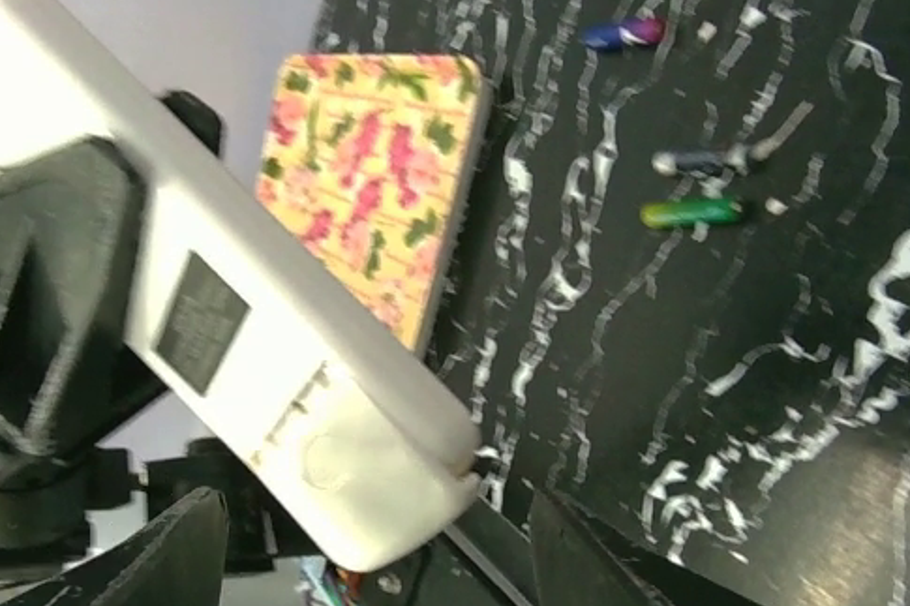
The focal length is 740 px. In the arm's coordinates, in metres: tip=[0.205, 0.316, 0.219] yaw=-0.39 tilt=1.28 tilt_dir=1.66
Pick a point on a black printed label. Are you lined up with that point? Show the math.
Black printed label: pixel (205, 316)
Going straight down, the gripper lands at: (386, 508)
Error right in the picture ≈ -0.014 m
Error up in the picture ≈ 0.040 m
Picture right, in the arm's axes = (cos(yaw), sin(yaw)) = (cos(-0.39), sin(-0.39)) = (0.925, -0.380)
Picture up, in the arm's axes = (-sin(yaw), cos(yaw)) = (0.380, 0.925)
Move = error right × picture right + error up × picture up = -0.014 × (0.925, -0.380) + 0.040 × (0.380, 0.925) = (0.002, 0.042) m
New position = tip + move = (0.205, 0.316) + (0.002, 0.042) = (0.207, 0.358) m
Length of the move = √(0.002² + 0.042²) = 0.042 m
Lined up (within 0.02 m)? 0.042 ≥ 0.02, so no
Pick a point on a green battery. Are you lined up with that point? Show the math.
Green battery: pixel (665, 216)
Going straight down, the gripper lands at: (386, 508)
Error right in the picture ≈ -0.065 m (measured parallel to the ground, though from here the point appears right of the landing spot)
Error up in the picture ≈ 0.131 m
Picture right, in the arm's axes = (cos(yaw), sin(yaw)) = (cos(-0.39), sin(-0.39)) = (0.925, -0.380)
Picture up, in the arm's axes = (-sin(yaw), cos(yaw)) = (0.380, 0.925)
Move = error right × picture right + error up × picture up = -0.065 × (0.925, -0.380) + 0.131 × (0.380, 0.925) = (-0.010, 0.146) m
New position = tip + move = (0.205, 0.316) + (-0.010, 0.146) = (0.195, 0.462) m
Length of the move = √((-0.010)² + 0.146²) = 0.146 m
Lined up (within 0.02 m)? 0.146 ≥ 0.02, so no
